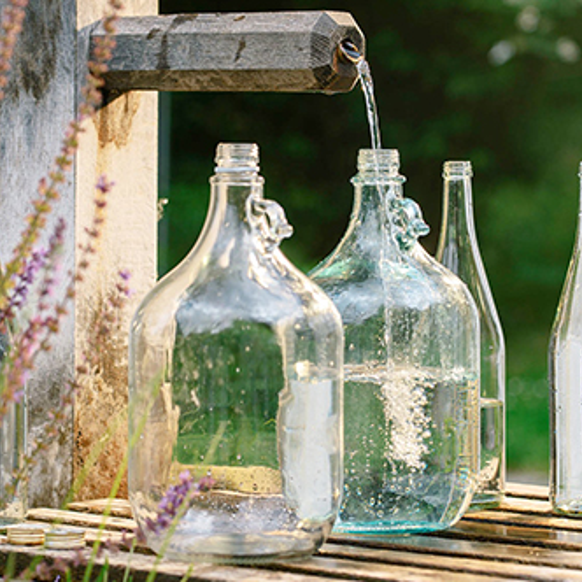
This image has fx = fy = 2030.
Edge to edge, the glass bottle located at (237, 390) spans 0.6 feet.
From the lens, the glass bottle located at (237, 390) is about 5.5 feet away.
Physically, the glass bottle located at (237, 390) is about 1.1 feet in length.
